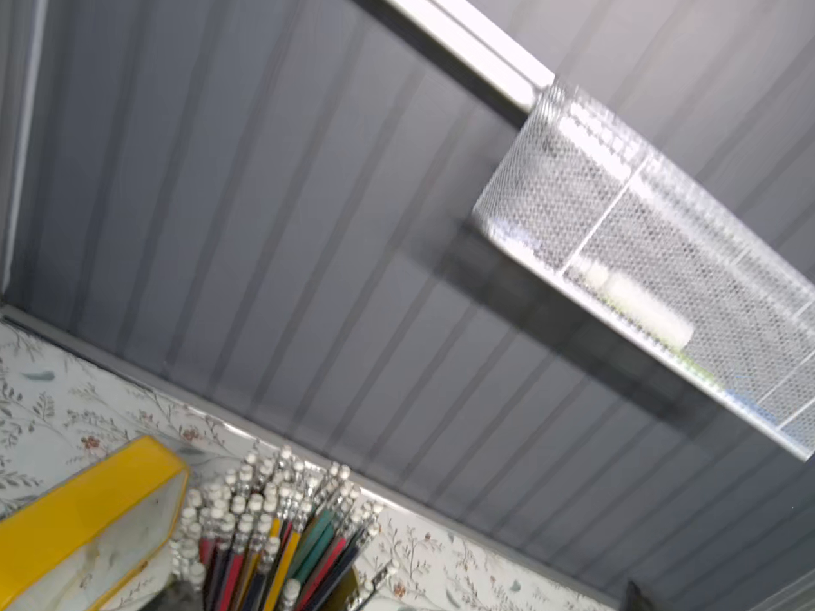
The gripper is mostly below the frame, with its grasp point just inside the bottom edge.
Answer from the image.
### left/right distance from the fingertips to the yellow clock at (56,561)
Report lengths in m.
0.201 m left to line up with the yellow clock at (56,561).

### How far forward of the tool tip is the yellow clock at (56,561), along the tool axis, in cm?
Something like 11.1 cm.

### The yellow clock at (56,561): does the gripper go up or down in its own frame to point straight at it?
For pointing at the yellow clock at (56,561), the required vertical shift in the gripper frame is down.

